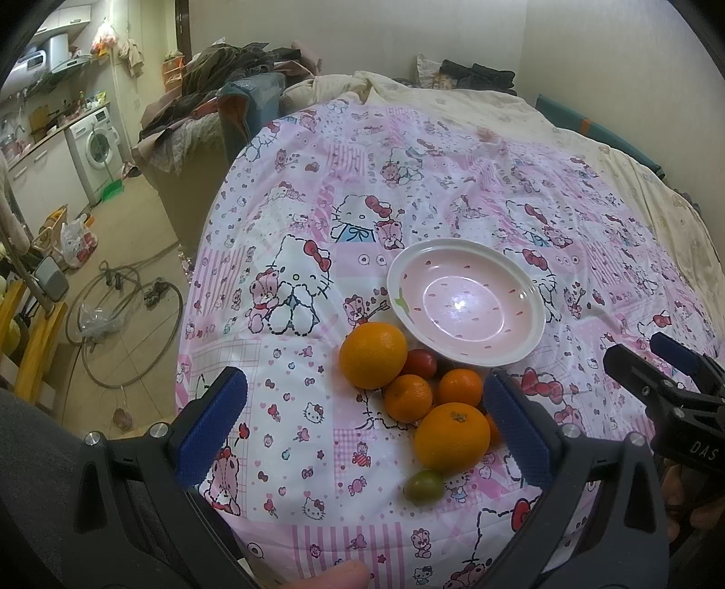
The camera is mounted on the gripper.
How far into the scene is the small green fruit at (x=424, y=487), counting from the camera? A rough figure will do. around 6 inches
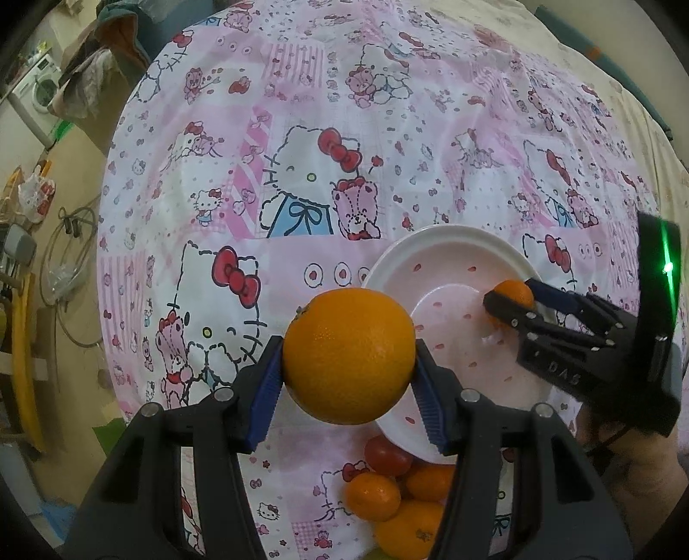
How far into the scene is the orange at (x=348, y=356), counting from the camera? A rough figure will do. around 4 inches
